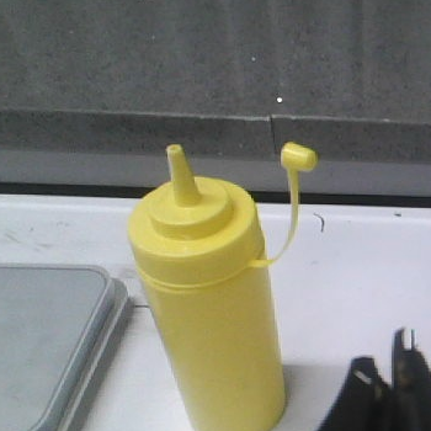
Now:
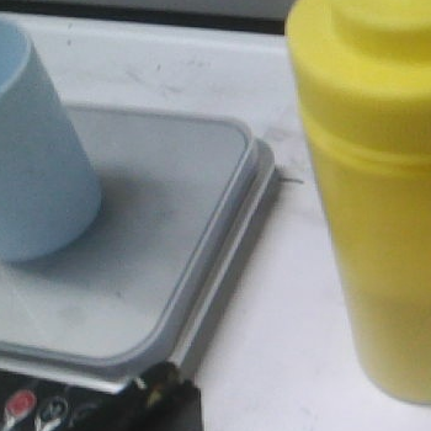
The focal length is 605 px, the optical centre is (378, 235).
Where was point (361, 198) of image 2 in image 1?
[172, 307]
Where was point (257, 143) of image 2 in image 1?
[114, 281]
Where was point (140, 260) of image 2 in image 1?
[27, 372]
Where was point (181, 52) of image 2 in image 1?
[49, 216]
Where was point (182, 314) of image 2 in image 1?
[60, 406]
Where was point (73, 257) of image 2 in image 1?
out of view
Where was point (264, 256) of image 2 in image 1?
[121, 363]
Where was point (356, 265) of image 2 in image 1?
[176, 348]
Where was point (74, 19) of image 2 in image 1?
out of view
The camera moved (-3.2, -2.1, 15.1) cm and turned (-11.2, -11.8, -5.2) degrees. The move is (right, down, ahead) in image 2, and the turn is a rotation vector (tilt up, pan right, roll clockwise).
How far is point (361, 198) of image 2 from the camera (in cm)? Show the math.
In image 1: (172, 307)
Lens distortion: small
With the camera's turn undone = (172, 307) rotated by (11.2, 11.8, 5.2) degrees = (304, 175)
Shift in x = 304 − 361 = -57 px
Pixels from centre = 304 − 378 = -74 px
Depth = (focal length × move right − pixels from centre × move ahead) ÷ shift = (605 × (-3.2) − (-74) × 15.1) ÷ (-57) = (-1936 − (-1117.4)) ÷ (-57) = -818.6 ÷ (-57) = 14.4 cm
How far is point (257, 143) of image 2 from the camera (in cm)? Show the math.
In image 1: (114, 281)
Lens distortion: small
With the camera's turn undone = (114, 281) rotated by (11.2, 11.8, 5.2) degrees = (253, 146)
Shift in x = 253 − 257 = -4 px, too small to triangulate
Estimated depth ≈ 32.0 cm
